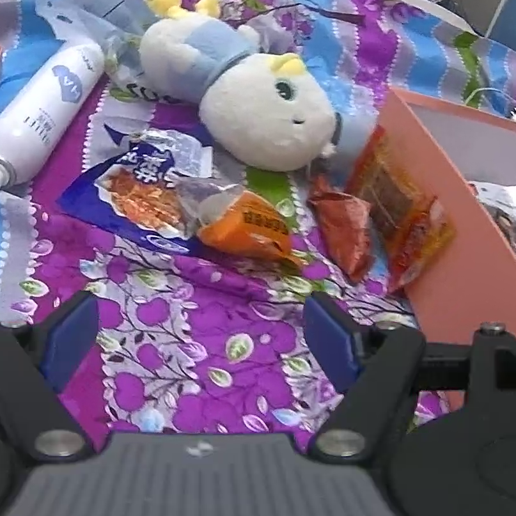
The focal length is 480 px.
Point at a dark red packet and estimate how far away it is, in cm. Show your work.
Location: (344, 224)
Opposite edges: (319, 234), (370, 217)
Size in pixels = sqrt((370 - 319)**2 + (234 - 217)**2) = 54 px
True size ~ 5.0 cm
Distance = focal length * true size / size in pixels = 480 * 5.0 / 54 = 44.4 cm
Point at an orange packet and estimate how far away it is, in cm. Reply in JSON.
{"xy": [248, 227], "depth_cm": 35.3}
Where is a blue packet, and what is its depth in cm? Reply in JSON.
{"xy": [133, 198], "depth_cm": 38.8}
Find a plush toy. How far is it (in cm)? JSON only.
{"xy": [248, 89], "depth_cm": 43.8}
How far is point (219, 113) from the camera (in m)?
0.446
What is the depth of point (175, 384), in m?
0.288
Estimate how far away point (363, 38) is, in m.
0.728
